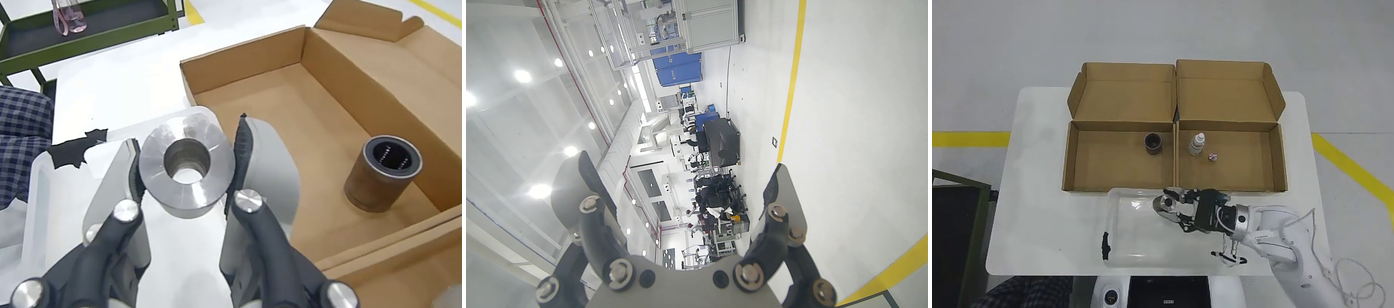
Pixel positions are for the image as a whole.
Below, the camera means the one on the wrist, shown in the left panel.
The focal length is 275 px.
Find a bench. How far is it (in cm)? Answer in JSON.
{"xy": [108, 84], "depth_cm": 51.1}
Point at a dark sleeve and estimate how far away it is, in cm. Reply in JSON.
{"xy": [382, 181], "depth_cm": 24.9}
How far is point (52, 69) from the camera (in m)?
1.601
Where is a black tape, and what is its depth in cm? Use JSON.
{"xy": [74, 150], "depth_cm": 29.1}
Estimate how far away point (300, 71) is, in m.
0.453
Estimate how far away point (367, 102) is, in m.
0.346
